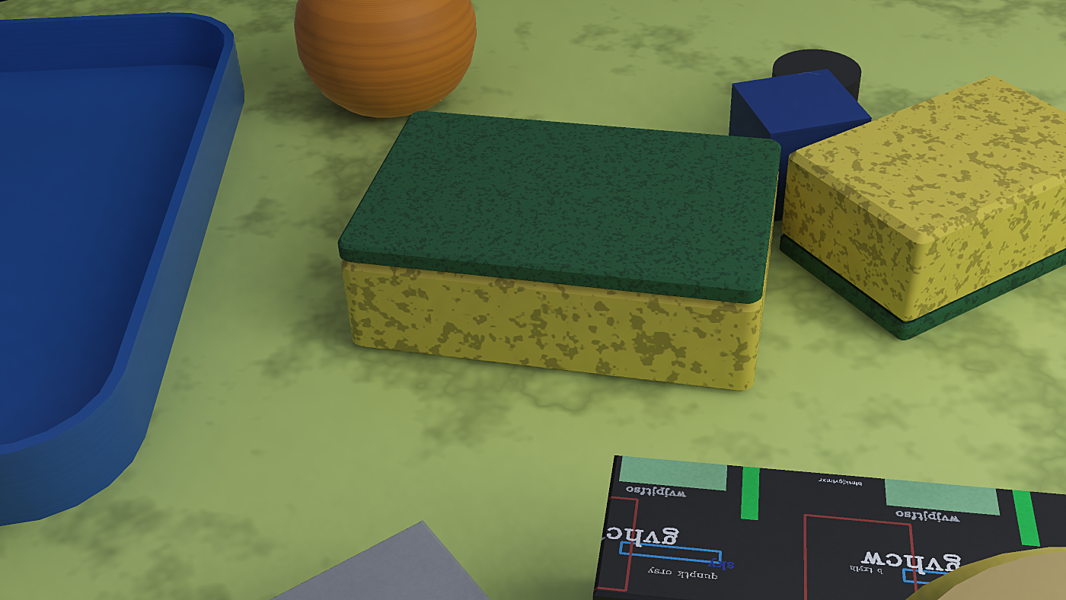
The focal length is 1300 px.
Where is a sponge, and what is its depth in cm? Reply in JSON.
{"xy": [933, 205], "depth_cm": 35.7}
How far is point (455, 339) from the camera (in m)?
0.362
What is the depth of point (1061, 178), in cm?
36.7
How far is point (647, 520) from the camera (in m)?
0.263
